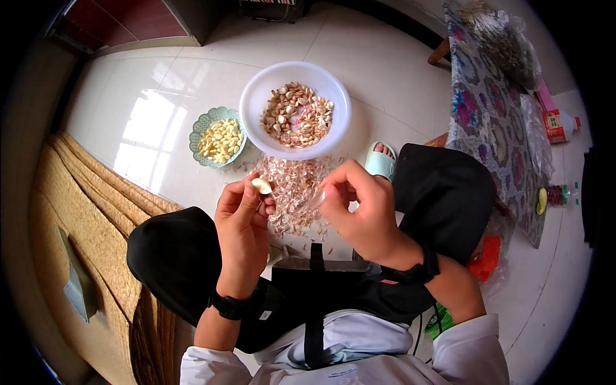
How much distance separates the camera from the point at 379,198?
0.15 m

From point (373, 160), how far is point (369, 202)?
0.49 m

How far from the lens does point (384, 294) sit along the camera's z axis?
28.2cm

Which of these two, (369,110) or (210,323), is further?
(369,110)

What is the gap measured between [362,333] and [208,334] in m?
0.24

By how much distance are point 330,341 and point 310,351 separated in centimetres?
3.8

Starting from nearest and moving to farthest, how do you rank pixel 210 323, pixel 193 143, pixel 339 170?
pixel 339 170 < pixel 210 323 < pixel 193 143

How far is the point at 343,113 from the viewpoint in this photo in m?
0.56

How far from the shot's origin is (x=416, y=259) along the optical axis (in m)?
0.18

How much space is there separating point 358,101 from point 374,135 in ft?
0.46

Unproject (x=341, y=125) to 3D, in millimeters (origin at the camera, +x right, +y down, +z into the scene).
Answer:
(136, -222, 565)

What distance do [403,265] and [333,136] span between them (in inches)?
18.40

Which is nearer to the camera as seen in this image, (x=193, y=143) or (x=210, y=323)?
(x=210, y=323)

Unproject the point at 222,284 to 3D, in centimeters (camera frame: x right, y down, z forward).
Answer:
(-9.0, 10.5, 21.0)

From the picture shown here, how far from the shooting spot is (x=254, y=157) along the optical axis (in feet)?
2.08

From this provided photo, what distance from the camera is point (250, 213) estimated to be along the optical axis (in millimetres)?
213

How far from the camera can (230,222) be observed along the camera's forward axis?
0.21 meters

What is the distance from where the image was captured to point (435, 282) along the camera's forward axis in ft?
0.61

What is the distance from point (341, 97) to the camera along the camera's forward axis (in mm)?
549

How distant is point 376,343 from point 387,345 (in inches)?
0.82

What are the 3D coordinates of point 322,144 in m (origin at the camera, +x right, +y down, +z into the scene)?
(0.078, -0.162, 0.580)

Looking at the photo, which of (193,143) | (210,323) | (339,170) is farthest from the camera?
(193,143)
